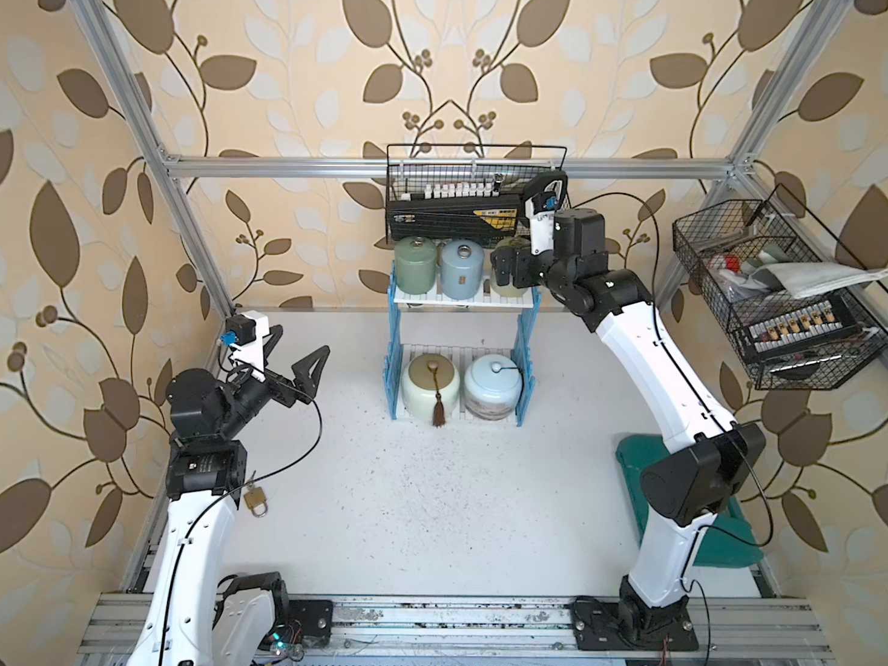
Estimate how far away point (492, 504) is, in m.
0.89
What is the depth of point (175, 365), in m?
1.02
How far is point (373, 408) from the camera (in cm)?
103.6
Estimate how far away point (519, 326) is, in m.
1.02
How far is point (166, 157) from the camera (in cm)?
91.9
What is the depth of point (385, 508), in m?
0.89
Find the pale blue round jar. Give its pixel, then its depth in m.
(492, 384), 0.917 m
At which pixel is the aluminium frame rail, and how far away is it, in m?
(164, 169), 0.932 m
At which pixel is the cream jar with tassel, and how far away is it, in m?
(430, 381), 0.928 m
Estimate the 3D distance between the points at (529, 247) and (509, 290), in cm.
16.4
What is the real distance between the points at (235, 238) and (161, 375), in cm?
36.9
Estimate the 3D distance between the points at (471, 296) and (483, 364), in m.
0.16
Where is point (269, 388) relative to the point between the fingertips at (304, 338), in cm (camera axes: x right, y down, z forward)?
-3.2, 7.3, -6.9
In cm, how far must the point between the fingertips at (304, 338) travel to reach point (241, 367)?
13.2
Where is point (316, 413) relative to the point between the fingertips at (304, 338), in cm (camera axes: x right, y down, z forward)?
4.6, 10.1, -12.6
